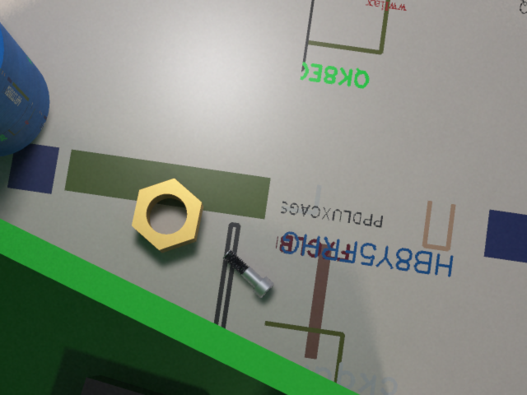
Question: Where along the depth axis is the bolt at <249, 274>, counting from the camera?
[1] 673 mm
[2] 1461 mm
Answer: 1

Question: Can you measure the bolt at <249, 274> to the nut at <158, 195>?
[1] 42 mm
[2] 73 mm
[3] 24 mm
[4] 14 mm
Answer: 2

Question: What distance is the nut at <158, 195> from the camera at?
[1] 1180 mm
[2] 2081 mm
[3] 3671 mm
[4] 669 mm
Answer: 4

Question: Is the surface at <28, 383> less than 500 mm away from where the picture was taken?
[1] No
[2] Yes
Answer: 1

Question: Looking at this photo, what's the depth of the surface at <117, 147>?
[1] 1054 mm
[2] 1602 mm
[3] 694 mm
Answer: 3

Question: How far does the camera sit from the surface at <221, 54>?
[1] 4893 mm
[2] 2562 mm
[3] 702 mm
[4] 1341 mm
Answer: 3

Question: From the viewpoint of this shot, is the surface at <89, 248> under 1000 mm away?
[1] No
[2] Yes
Answer: 2

